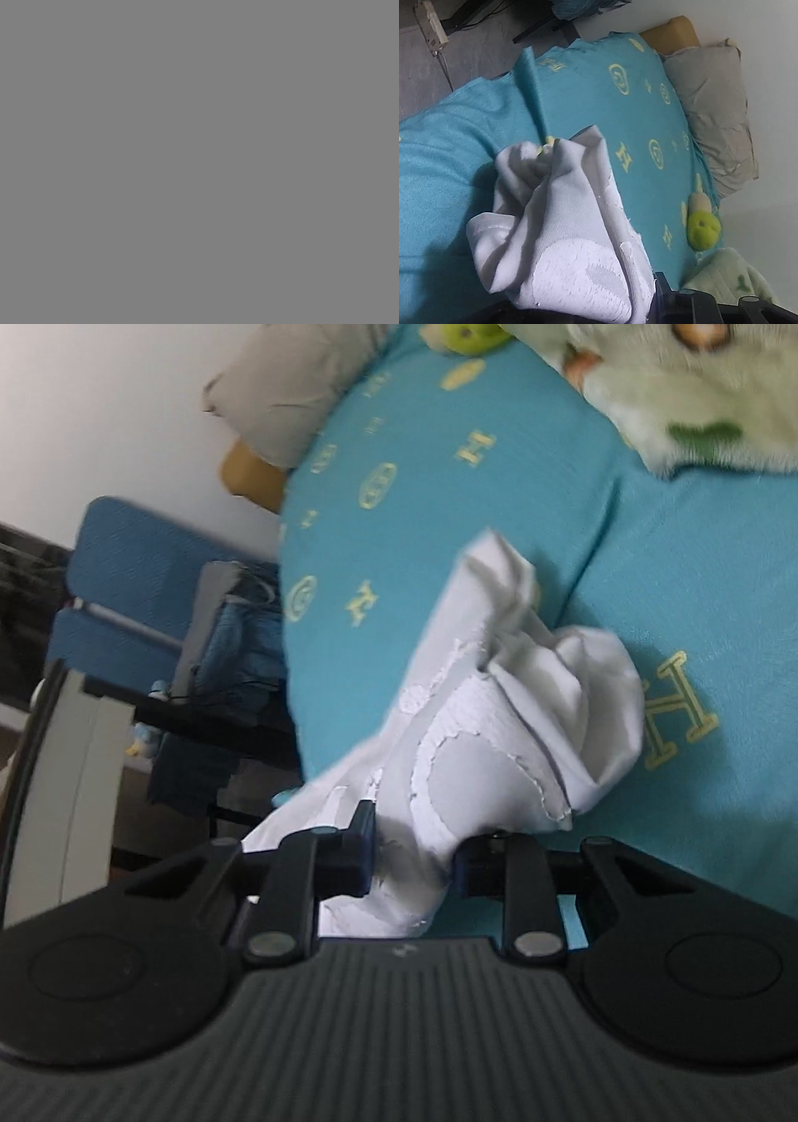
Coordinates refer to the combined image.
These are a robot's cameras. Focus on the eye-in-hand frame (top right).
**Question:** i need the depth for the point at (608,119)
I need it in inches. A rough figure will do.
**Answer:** It's 20 in away.

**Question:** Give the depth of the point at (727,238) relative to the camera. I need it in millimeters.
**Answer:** 1405 mm, roughly.

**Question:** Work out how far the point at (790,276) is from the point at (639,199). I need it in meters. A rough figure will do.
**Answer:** Best guess: 0.99 m.

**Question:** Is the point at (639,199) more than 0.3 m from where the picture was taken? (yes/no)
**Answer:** yes

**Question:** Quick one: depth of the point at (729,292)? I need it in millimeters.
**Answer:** About 539 mm.

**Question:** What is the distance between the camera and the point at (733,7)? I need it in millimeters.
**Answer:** Estimated at 1059 mm.

